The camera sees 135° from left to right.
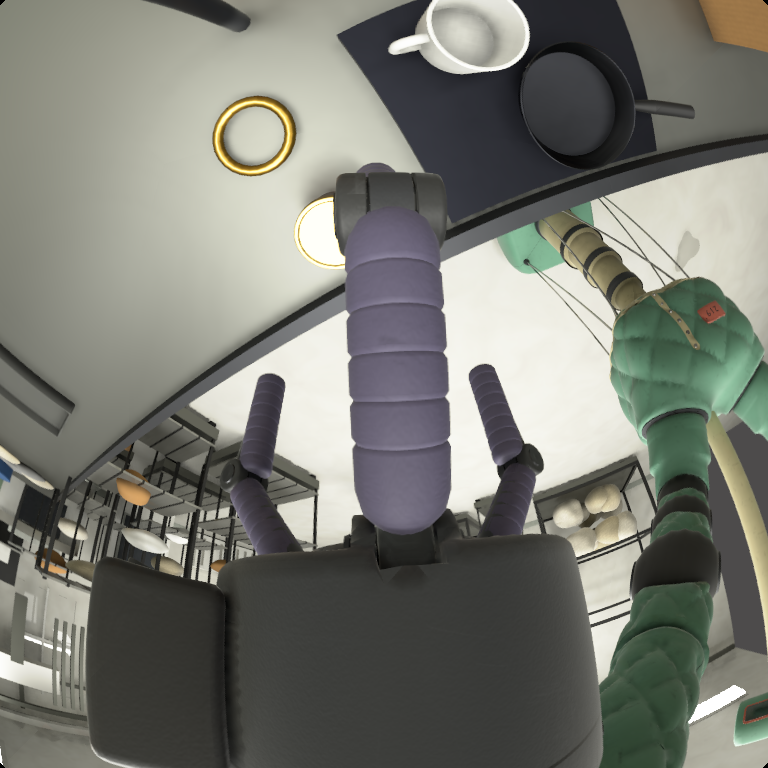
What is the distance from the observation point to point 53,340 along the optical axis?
0.503 metres

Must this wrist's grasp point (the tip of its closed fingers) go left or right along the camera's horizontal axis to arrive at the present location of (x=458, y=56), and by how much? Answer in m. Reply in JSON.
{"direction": "right", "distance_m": 0.088}

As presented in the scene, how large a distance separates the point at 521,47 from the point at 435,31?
0.354ft

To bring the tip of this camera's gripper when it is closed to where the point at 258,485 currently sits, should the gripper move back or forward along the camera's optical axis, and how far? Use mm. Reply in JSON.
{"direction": "back", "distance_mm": 17}

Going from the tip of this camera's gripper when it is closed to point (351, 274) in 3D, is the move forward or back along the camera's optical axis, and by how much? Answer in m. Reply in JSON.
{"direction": "back", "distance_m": 0.088}

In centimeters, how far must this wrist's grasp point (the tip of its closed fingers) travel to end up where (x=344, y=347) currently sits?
172.1

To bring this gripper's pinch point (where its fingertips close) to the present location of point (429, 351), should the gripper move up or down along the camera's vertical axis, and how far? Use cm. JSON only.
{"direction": "down", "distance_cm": 1.9}

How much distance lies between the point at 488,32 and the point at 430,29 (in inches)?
4.83

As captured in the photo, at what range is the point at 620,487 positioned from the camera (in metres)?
4.334

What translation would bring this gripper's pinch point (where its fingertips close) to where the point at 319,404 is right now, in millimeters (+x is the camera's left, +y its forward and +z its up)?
(441, 2080, -164)

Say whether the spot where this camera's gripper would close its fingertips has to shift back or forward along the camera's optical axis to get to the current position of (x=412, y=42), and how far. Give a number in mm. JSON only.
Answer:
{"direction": "forward", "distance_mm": 50}

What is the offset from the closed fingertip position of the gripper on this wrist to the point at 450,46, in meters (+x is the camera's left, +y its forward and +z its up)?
(-0.078, 0.090, 0.358)

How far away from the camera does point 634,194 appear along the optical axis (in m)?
1.097

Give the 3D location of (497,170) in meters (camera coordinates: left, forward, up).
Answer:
(-0.150, 0.349, 0.283)

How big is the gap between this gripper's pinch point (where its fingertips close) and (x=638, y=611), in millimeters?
292

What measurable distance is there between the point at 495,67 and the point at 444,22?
11.1 centimetres

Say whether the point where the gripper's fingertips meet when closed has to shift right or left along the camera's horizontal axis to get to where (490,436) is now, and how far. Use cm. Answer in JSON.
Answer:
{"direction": "right", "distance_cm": 4.7}

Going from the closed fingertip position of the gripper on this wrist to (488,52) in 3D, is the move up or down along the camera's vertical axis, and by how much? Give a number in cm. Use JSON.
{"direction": "up", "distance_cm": 36.0}

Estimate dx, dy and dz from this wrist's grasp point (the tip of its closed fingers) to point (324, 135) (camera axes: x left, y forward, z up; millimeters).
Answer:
(74, 199, 296)

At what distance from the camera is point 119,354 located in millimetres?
570
